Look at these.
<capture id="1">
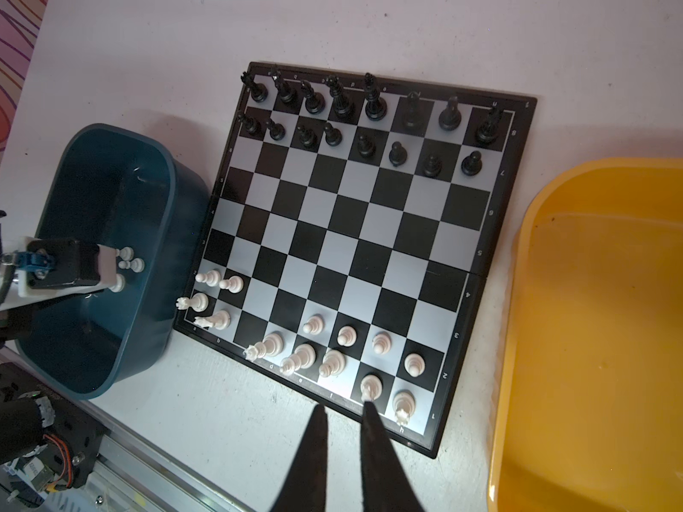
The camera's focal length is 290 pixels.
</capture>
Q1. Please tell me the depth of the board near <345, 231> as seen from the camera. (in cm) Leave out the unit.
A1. 26.5

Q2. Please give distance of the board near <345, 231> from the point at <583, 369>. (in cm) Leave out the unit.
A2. 21.2

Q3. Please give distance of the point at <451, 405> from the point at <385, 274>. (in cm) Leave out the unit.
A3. 11.6

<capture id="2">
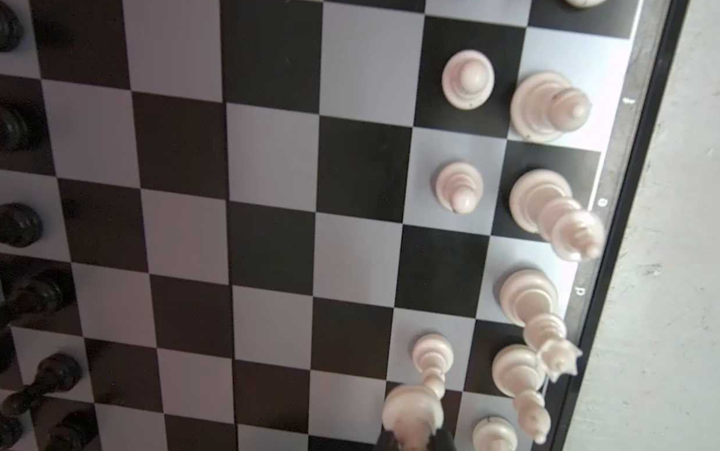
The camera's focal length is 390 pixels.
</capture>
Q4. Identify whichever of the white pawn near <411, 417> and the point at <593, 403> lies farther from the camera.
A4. point at <593, 403>

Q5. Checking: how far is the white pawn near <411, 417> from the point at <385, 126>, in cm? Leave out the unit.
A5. 8.4

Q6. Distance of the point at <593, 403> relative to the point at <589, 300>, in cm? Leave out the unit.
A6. 6.2

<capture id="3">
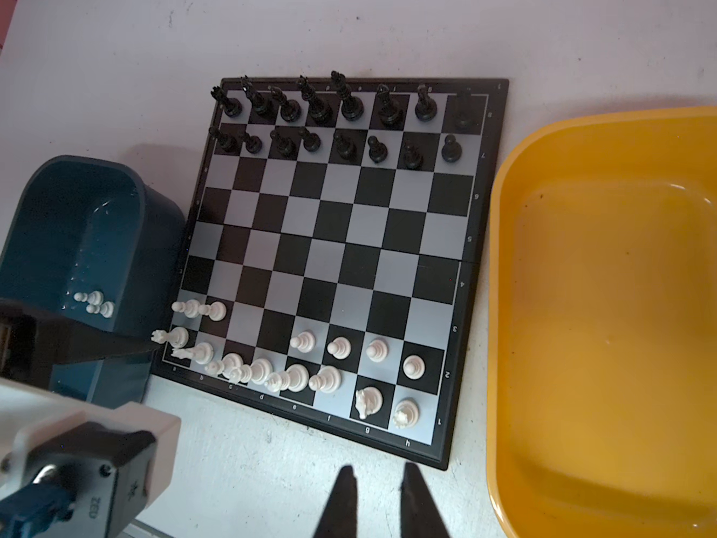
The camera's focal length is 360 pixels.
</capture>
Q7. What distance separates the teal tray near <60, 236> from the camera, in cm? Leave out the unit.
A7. 40.8

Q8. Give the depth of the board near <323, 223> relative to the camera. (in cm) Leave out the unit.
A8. 31.7

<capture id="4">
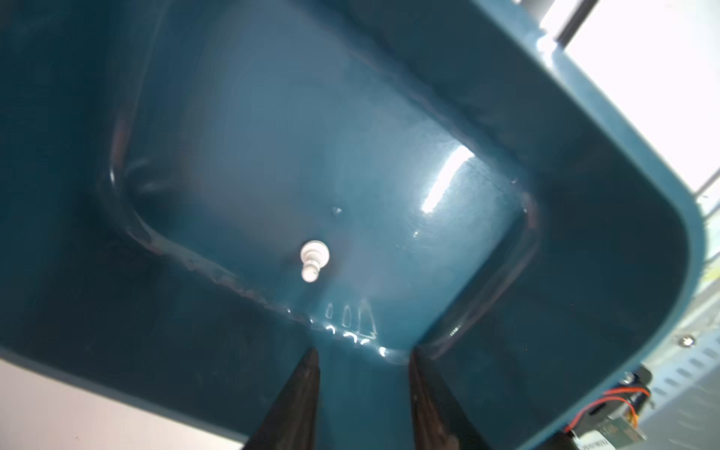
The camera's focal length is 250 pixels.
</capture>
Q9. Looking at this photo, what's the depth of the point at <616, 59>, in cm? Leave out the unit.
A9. 12.0

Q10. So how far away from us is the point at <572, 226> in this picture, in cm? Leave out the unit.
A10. 12.0

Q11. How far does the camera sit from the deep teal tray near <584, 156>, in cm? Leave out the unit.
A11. 8.3

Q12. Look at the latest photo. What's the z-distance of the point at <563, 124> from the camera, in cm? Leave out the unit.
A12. 7.5

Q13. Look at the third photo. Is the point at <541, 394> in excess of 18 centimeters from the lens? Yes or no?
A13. Yes.

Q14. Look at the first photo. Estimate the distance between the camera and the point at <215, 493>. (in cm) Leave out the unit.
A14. 29.8

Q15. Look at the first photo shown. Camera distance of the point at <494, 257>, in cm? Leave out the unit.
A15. 24.2

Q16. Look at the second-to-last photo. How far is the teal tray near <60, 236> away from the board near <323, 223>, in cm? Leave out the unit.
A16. 30.5

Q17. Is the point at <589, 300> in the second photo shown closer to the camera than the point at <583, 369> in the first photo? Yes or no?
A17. Yes.

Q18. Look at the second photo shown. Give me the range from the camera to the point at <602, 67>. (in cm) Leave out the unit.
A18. 11.5

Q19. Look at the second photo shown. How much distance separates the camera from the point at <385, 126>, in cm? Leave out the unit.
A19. 13.2

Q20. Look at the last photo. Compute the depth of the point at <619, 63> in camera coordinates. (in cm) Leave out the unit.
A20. 12.0

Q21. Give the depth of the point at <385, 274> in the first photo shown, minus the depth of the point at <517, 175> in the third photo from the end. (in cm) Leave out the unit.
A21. 12.4

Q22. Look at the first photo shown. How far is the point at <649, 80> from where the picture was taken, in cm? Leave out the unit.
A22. 22.6

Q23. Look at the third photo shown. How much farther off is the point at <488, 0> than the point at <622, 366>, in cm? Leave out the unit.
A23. 8.2

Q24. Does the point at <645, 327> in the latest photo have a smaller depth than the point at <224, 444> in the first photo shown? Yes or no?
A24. Yes.

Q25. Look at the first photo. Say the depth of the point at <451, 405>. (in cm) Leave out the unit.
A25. 24.3

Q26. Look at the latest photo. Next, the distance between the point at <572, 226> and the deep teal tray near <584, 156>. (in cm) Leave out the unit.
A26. 5.2

